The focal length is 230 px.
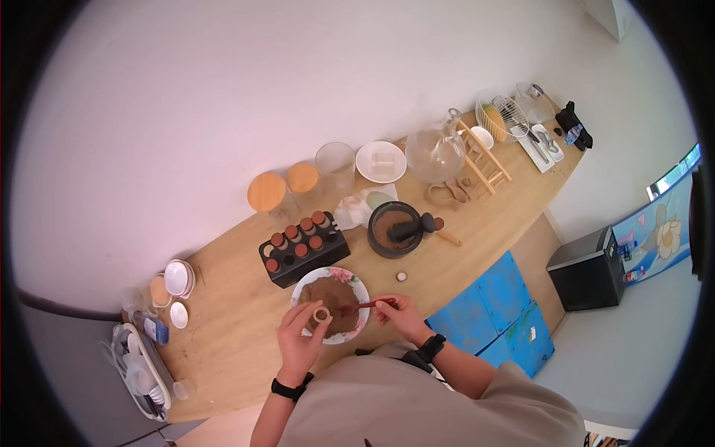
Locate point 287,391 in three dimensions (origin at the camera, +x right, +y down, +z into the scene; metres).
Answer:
(-0.127, 0.299, 0.311)

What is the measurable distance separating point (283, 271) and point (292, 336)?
0.681ft

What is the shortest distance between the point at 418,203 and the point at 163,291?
0.894 m

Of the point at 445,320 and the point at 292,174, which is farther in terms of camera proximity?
the point at 445,320

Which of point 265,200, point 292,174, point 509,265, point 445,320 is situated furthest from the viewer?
point 509,265

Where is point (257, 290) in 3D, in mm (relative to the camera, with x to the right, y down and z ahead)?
(-286, 192, 584)

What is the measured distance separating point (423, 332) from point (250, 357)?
0.480 meters

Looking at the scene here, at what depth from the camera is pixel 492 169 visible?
2.229 feet

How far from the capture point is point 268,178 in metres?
0.519

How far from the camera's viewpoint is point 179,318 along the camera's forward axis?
525 millimetres

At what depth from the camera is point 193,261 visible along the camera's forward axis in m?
0.609

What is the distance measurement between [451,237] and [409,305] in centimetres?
26.8

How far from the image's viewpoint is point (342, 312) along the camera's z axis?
536mm

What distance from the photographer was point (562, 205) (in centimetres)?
125.4

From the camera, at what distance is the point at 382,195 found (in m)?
0.682

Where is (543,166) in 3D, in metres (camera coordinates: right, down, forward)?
(0.820, -0.249, 0.742)

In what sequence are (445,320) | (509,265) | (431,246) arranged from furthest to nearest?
(509,265) > (445,320) > (431,246)

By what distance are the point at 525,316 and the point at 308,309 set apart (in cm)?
145.4

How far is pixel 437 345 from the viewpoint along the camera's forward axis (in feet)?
1.299

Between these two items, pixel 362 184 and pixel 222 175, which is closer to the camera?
pixel 222 175

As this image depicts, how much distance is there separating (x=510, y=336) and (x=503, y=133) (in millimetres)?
1191

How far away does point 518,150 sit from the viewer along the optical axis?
0.795 m
